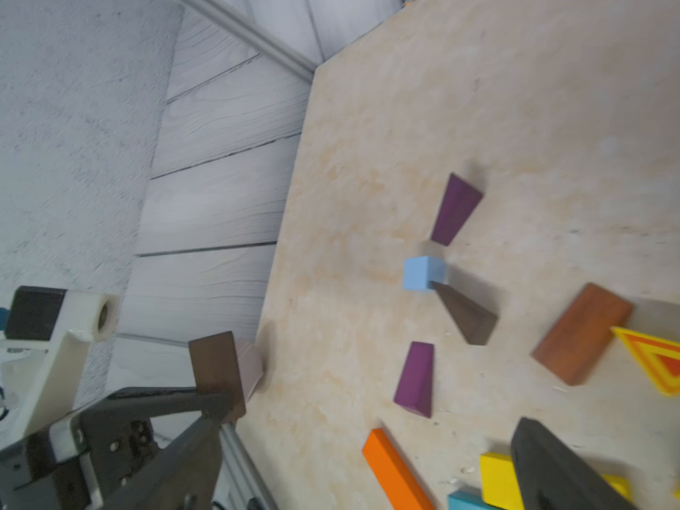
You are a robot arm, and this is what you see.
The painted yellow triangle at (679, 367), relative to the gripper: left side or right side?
Right.
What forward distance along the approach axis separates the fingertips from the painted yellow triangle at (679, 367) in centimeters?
5.6 centimeters.
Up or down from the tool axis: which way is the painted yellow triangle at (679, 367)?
Down.
